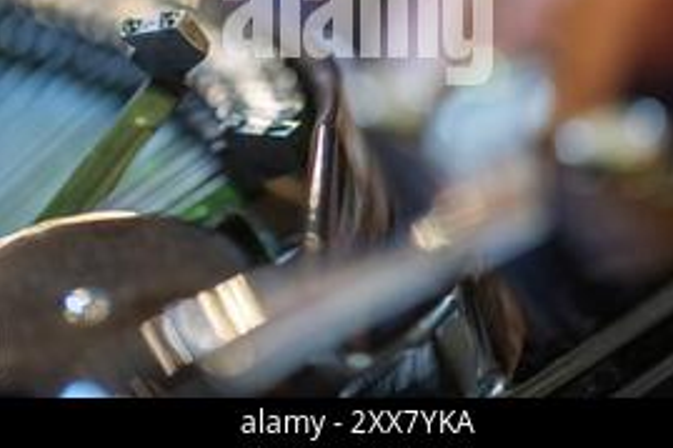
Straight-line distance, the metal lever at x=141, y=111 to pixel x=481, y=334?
5.5 cm
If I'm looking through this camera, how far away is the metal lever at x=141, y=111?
31.4 cm
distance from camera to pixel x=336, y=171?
30.7 cm
